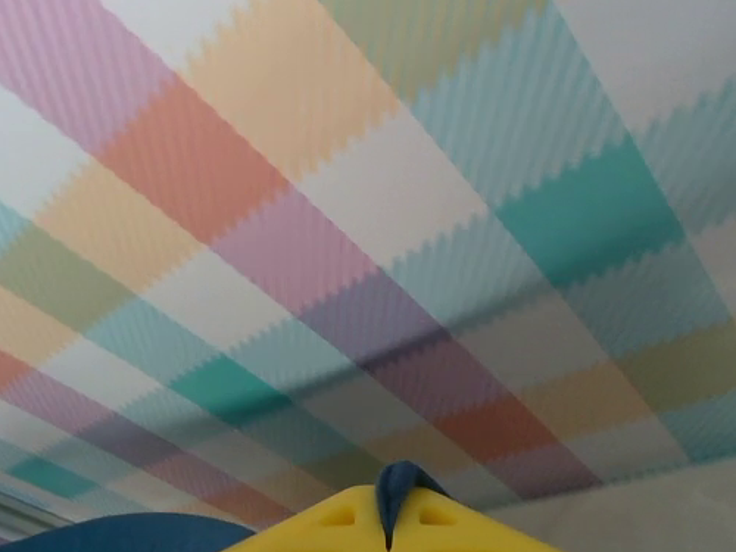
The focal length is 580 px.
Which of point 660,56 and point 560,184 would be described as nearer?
point 660,56

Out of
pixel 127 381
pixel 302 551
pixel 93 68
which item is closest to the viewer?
pixel 302 551

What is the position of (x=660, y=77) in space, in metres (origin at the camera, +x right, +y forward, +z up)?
(0.148, 0.293, 0.101)

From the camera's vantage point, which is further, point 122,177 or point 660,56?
point 122,177

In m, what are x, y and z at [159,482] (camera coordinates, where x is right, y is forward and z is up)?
(-0.249, 0.683, -0.247)

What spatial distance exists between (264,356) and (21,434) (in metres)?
0.348

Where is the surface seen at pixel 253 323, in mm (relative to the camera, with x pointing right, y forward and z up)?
(-90, 460, -38)

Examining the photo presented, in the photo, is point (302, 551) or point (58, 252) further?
point (58, 252)

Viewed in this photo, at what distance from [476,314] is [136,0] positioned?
0.943 ft

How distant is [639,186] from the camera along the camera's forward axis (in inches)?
13.27

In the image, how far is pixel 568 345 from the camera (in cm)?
43.8

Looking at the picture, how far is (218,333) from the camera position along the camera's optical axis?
47.4 centimetres

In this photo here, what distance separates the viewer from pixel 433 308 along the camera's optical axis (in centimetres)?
42.6

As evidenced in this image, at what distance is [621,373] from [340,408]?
245mm

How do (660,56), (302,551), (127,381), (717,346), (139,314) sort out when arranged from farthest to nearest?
(127,381), (139,314), (717,346), (660,56), (302,551)

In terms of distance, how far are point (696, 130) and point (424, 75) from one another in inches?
5.90

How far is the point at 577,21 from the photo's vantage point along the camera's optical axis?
10.99 inches

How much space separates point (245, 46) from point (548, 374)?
1.088ft

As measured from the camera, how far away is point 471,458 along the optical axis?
1.861 ft

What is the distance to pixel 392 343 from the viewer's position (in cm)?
45.8

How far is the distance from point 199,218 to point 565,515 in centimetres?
45.1

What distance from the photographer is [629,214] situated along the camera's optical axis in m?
0.351

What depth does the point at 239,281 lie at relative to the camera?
1.408 ft
